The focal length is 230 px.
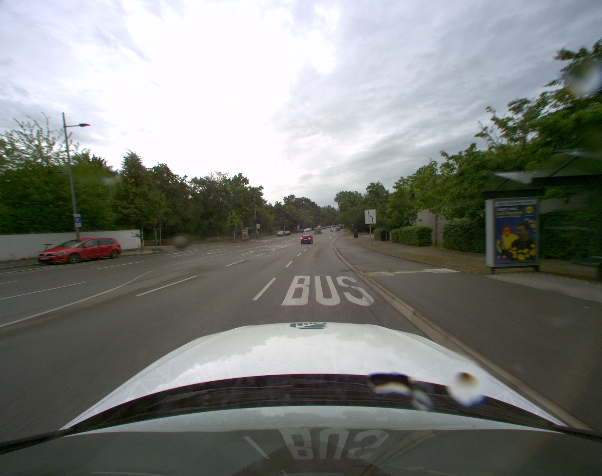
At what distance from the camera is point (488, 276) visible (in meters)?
6.67

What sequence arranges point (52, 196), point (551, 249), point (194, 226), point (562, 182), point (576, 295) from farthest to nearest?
point (194, 226) > point (52, 196) > point (551, 249) > point (562, 182) > point (576, 295)

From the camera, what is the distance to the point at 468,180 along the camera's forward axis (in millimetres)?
9857

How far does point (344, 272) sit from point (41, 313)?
904 cm

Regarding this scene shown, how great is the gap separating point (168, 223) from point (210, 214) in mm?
15751

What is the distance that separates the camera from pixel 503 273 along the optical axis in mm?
6915

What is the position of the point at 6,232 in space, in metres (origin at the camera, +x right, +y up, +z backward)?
(-21.17, 0.32, -15.97)

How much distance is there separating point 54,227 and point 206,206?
29927 millimetres

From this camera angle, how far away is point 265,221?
72066 millimetres

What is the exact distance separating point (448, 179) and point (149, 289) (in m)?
12.6

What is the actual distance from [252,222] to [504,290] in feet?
183

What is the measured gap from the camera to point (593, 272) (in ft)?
20.6

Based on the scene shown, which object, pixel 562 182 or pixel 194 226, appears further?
pixel 194 226

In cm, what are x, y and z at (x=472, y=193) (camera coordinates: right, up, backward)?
(870, 219, -1168)

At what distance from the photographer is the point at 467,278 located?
6549 millimetres

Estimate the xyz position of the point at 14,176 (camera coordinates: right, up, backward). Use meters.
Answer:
(-20.88, 4.28, -16.20)

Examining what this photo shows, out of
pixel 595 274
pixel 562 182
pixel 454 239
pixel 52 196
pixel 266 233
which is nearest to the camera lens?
pixel 562 182

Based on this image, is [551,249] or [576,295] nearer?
[576,295]

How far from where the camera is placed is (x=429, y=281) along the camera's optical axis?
252 inches

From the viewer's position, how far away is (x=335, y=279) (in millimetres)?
8169

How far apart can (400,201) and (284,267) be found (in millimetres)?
19269

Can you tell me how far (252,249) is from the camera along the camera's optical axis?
2526cm

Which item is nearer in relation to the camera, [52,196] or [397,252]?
[397,252]
